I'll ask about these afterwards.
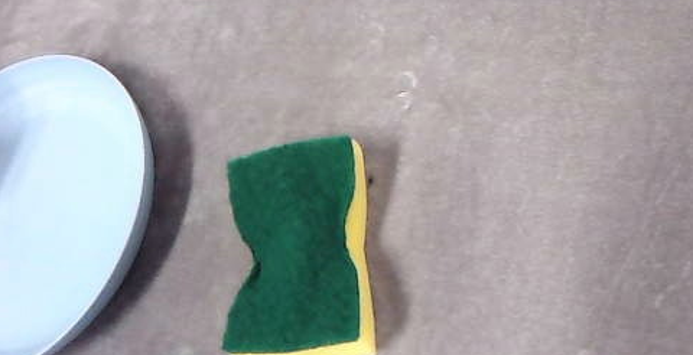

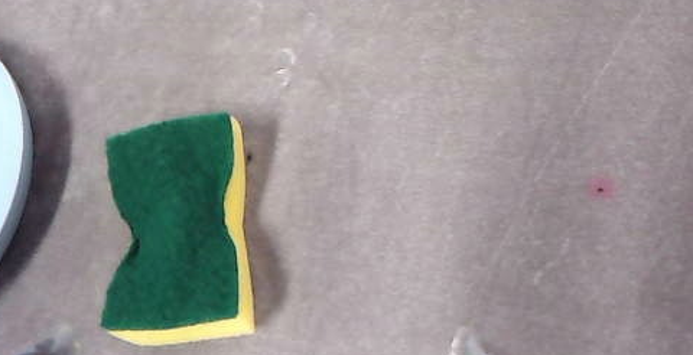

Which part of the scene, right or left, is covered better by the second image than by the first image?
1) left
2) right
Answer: 2
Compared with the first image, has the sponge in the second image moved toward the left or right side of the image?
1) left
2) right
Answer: 1
